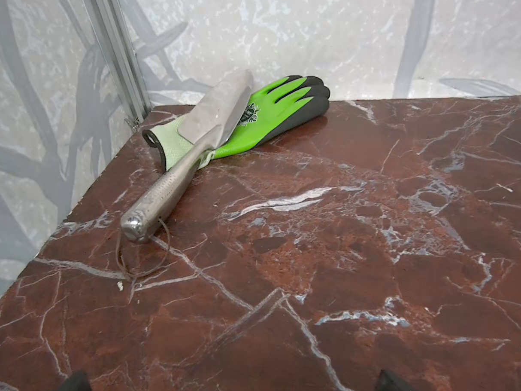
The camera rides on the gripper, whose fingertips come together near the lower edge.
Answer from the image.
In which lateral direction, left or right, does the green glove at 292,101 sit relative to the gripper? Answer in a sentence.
To reach the green glove at 292,101, the hand has to go right.
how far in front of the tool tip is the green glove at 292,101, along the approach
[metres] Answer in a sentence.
The gripper's remaining advance to be level with the green glove at 292,101 is 0.310 metres.
